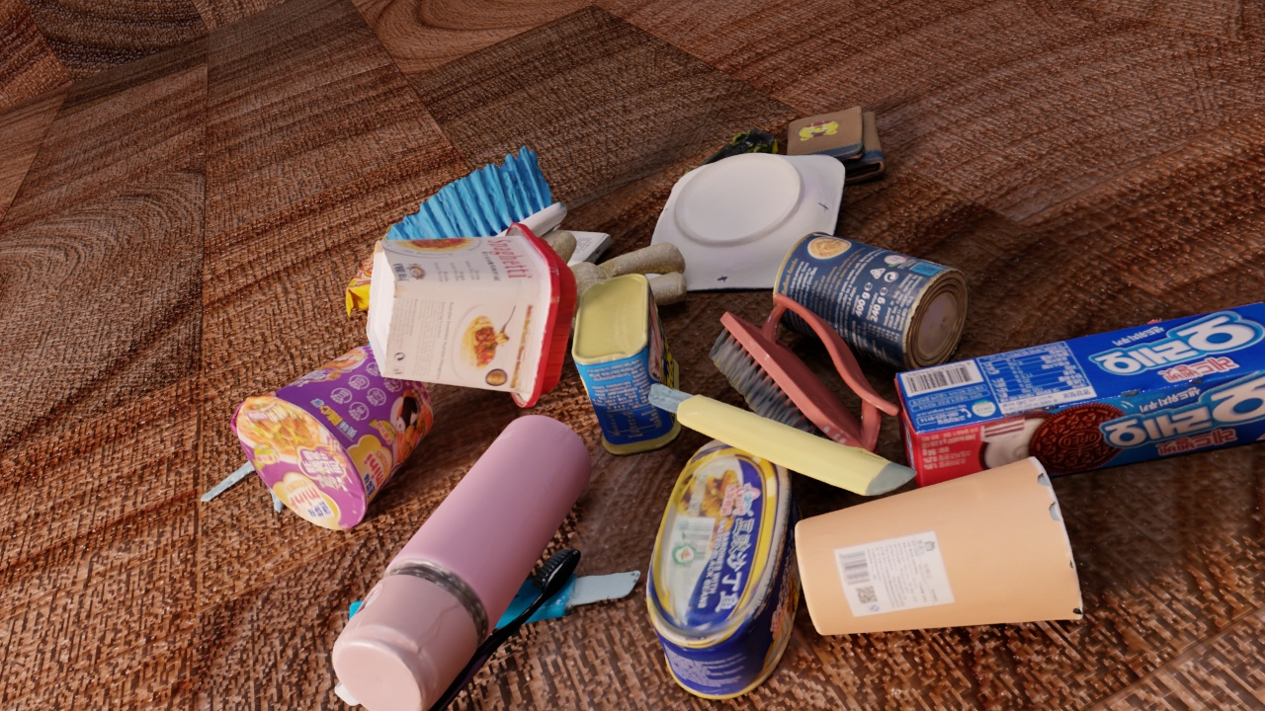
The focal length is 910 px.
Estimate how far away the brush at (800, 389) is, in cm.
57.1
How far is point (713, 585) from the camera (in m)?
0.47
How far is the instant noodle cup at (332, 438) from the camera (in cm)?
65.0
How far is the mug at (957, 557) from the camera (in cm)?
45.2
